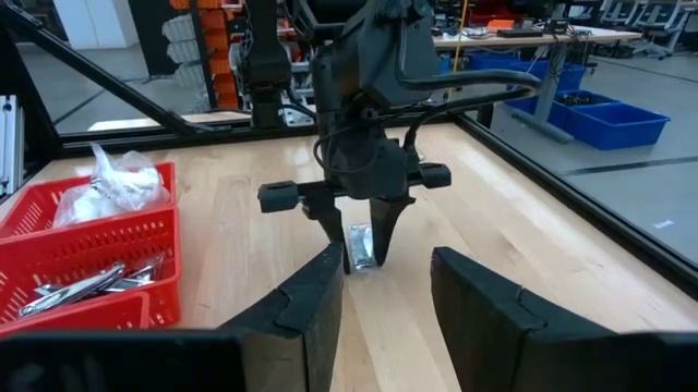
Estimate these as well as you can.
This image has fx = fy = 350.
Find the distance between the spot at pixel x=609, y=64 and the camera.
That's 4.710 m.
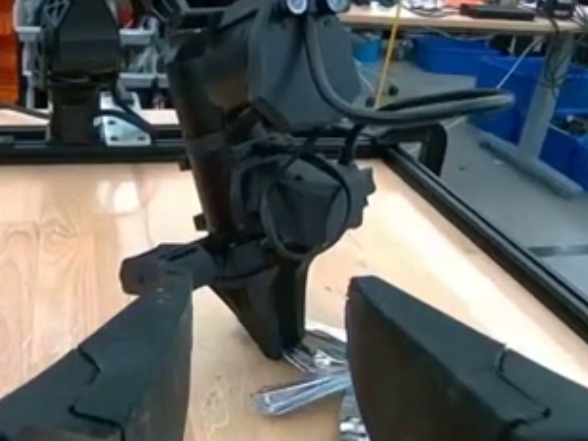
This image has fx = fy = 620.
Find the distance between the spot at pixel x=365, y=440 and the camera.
That's 0.368 m.
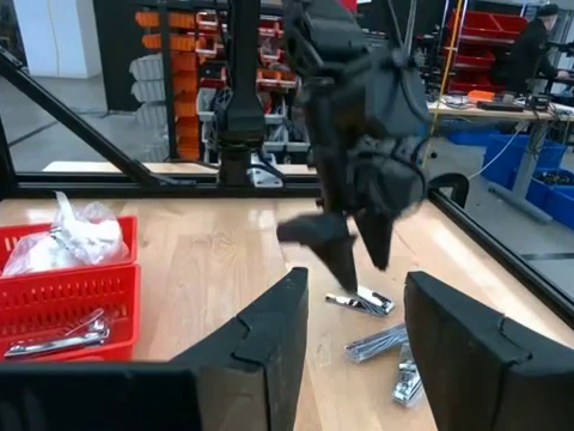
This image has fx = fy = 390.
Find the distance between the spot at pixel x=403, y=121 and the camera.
That's 0.314 m.
